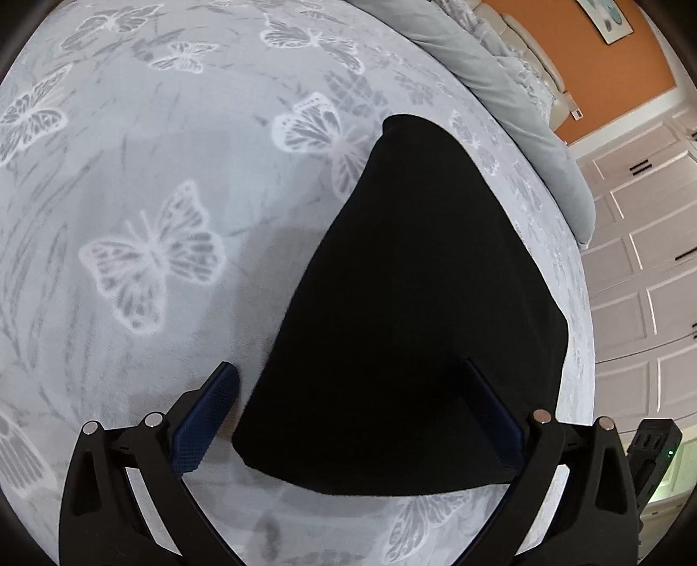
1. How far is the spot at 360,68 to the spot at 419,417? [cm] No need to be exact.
Just about 36 cm.
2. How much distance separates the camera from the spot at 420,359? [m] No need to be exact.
Looks like 0.12 m.
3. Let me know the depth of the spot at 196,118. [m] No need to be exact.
Maybe 0.13 m.
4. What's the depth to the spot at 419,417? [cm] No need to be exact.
It's roughly 11 cm from the lens.
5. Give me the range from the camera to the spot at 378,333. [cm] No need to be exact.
Maybe 11 cm.
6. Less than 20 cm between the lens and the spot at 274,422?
yes
